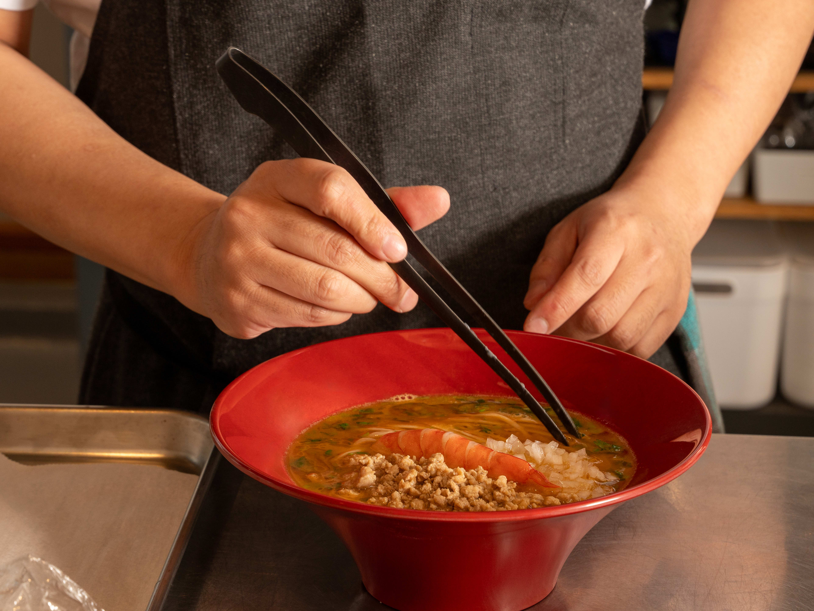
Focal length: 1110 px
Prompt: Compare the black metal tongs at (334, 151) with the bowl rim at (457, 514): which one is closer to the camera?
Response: The bowl rim

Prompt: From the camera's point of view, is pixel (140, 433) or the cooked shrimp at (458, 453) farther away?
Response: Pixel (140, 433)

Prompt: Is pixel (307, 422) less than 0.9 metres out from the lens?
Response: Yes

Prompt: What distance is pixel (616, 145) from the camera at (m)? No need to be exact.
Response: ~0.75 metres

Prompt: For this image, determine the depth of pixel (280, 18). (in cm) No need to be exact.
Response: ~66 centimetres

